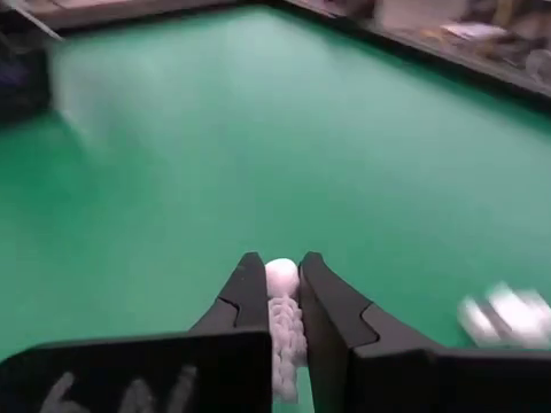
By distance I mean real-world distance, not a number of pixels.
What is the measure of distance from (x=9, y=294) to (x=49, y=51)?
18.7 cm

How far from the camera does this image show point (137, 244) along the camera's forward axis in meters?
0.20

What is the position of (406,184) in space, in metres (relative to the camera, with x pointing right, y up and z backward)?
(0.087, 0.015, -0.251)

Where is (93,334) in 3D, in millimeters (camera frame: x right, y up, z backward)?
(-80, -56, -160)

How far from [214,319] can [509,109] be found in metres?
0.36

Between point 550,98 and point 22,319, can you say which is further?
point 550,98

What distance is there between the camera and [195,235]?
0.691 ft

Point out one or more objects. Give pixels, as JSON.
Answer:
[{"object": "white Halloween decoration figurine", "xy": [280, 301]}]

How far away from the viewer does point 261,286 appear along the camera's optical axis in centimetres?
8.2

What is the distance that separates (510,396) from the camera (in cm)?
3.8

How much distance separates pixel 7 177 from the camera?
24.3cm

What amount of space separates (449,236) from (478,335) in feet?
0.21

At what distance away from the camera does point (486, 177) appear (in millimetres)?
258

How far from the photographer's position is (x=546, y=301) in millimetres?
179

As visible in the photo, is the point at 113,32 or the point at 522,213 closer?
the point at 522,213

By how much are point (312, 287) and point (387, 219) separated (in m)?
0.15

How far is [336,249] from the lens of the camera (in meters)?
0.20

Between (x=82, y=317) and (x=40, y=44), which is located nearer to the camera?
(x=82, y=317)
